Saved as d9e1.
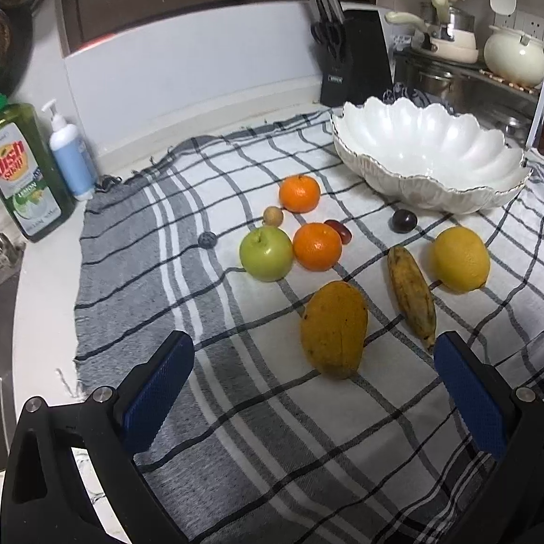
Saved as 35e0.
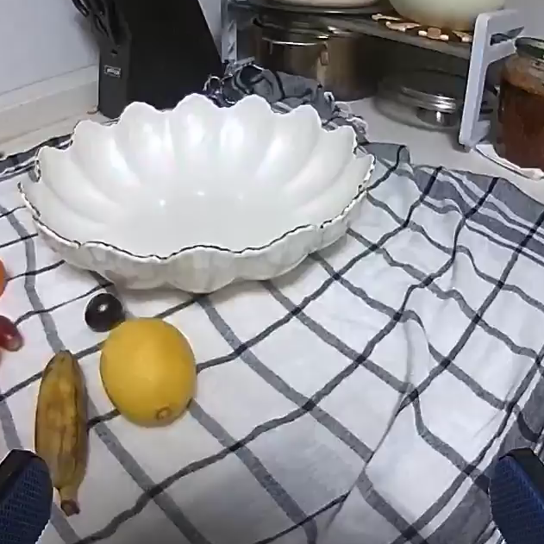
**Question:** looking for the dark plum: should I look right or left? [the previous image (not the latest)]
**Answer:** right

